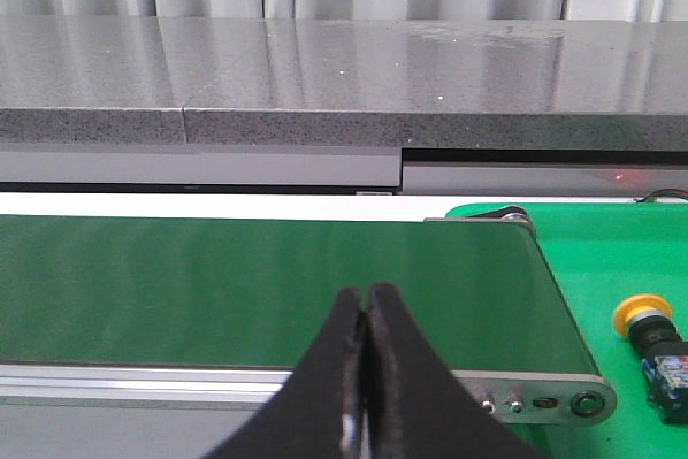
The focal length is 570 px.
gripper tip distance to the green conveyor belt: 23 cm
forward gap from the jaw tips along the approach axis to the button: 19 cm
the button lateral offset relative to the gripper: Right 18 cm
